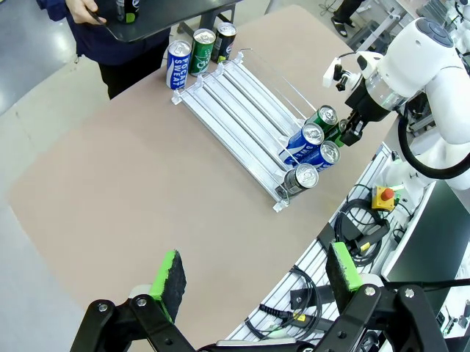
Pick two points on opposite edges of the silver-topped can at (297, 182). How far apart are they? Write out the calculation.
Physical size ≈ 5.0 cm
Edges: (291, 169), (301, 191)
Size in the image = √((301 − 291)² + (191 − 169)²) = 24 px
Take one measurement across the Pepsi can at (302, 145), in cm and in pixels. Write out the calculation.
Physical size ≈ 5.0 cm
Edges: (293, 135), (309, 152)
Size in the image = √((309 − 293)² + (152 − 135)²) = 23 px
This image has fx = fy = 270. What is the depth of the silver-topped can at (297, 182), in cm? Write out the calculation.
Distance = focal length × physical size / size in the image = 270 × 5.0 / 24 = 56.2 cm
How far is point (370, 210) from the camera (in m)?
0.868
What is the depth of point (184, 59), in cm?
54.6
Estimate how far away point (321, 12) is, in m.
2.283
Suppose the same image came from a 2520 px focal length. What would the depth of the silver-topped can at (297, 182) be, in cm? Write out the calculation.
Distance = focal length × physical size / size in the image = 2520 × 5.0 / 24 = 525.0 cm
